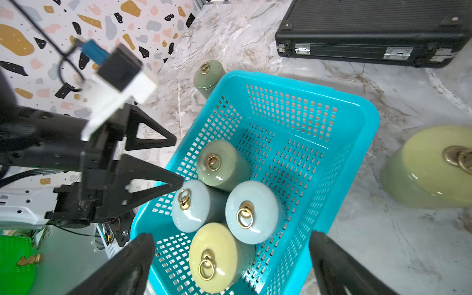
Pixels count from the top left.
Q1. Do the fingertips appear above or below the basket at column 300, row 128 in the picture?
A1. Below

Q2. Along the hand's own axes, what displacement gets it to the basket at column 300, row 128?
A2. 12.7cm right, 2.4cm down and 23.4cm forward

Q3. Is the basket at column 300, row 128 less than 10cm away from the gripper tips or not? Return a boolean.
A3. False

